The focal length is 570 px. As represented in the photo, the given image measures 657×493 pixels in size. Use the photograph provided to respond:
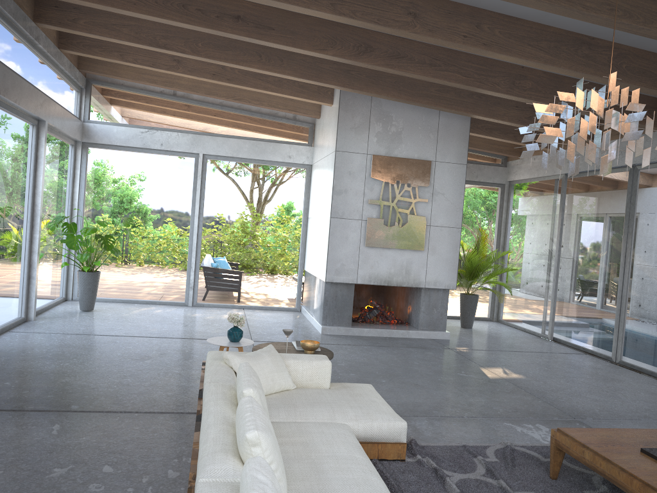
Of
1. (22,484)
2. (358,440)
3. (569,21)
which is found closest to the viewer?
(22,484)

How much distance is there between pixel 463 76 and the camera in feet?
21.9

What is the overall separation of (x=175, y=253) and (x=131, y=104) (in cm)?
265

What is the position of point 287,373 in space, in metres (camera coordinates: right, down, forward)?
(-0.31, 0.95, 4.27)

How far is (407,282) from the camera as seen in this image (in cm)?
854

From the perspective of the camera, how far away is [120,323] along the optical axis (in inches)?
312

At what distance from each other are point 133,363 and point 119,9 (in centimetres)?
369

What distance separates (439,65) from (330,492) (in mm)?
5289

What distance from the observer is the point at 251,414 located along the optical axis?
2622 millimetres

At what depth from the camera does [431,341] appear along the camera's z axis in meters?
8.46

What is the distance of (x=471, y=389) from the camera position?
5877 millimetres

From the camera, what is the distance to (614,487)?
3698 millimetres

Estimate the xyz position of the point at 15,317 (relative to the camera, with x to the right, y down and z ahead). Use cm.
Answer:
(-402, 91, 731)

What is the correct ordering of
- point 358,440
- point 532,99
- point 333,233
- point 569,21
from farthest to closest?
point 333,233
point 532,99
point 569,21
point 358,440

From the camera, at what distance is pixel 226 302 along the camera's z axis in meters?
10.2

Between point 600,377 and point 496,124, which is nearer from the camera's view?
point 600,377

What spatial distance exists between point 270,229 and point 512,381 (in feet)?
17.4

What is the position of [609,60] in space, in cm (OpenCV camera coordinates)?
(283, -187, 574)

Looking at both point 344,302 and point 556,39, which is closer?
point 556,39

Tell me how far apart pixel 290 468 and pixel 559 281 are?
7.63m

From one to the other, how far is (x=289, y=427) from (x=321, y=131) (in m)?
6.80

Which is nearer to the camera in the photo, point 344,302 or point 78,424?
point 78,424

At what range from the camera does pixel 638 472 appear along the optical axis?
310 cm
